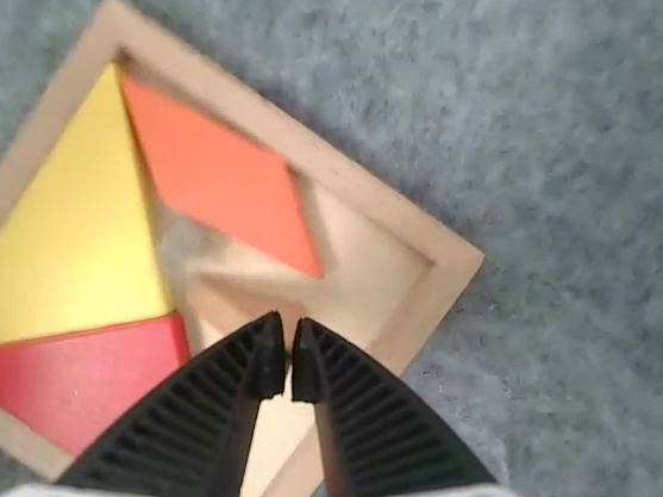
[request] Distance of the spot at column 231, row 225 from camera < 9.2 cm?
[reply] No
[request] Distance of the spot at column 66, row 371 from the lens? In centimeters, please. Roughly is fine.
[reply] Approx. 15 cm
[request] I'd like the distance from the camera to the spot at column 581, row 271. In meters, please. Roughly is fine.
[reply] Approx. 0.16 m
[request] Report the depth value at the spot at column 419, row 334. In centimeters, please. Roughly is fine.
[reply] Approx. 15 cm
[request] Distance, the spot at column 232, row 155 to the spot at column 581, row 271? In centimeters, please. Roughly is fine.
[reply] Approx. 10 cm
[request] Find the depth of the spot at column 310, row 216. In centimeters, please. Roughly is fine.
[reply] Approx. 15 cm
